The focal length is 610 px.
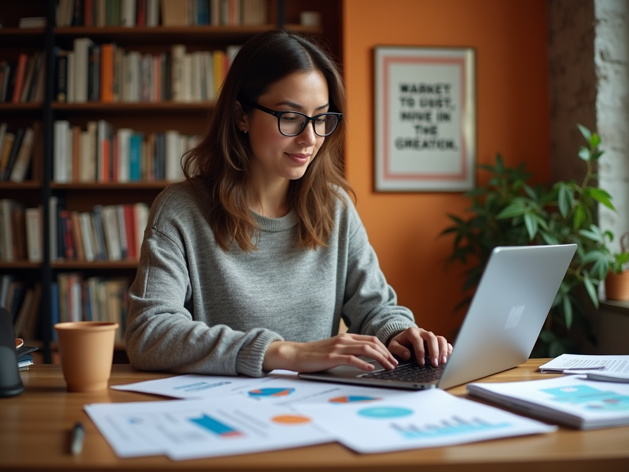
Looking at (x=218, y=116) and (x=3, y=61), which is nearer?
(x=218, y=116)

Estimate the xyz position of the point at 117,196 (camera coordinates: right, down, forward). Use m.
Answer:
(-1.06, -0.21, 3.26)

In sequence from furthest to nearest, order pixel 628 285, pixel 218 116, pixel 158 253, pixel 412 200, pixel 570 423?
pixel 412 200, pixel 628 285, pixel 218 116, pixel 158 253, pixel 570 423

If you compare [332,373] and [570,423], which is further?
[332,373]

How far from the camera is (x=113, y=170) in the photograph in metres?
3.00

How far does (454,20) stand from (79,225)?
6.84ft

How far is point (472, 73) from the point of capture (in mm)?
2945

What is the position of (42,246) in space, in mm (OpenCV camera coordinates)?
(-1332, 53, 2973)

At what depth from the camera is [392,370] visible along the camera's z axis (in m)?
1.03

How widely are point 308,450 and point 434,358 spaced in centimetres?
50

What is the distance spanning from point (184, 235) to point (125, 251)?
177 cm

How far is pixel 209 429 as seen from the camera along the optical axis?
2.30 feet

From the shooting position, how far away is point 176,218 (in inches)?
54.1

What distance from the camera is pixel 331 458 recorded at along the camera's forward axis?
24.7 inches

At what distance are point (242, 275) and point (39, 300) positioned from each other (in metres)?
2.05

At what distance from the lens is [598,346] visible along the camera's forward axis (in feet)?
8.23

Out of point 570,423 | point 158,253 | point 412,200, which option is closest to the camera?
point 570,423

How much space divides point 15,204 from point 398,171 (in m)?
1.92

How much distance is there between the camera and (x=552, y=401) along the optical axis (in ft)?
2.69

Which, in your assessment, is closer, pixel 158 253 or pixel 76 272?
pixel 158 253

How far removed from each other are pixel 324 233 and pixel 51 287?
194cm

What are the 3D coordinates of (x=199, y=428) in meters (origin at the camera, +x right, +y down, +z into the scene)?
(-0.13, 0.22, 0.71)

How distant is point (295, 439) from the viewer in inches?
26.4
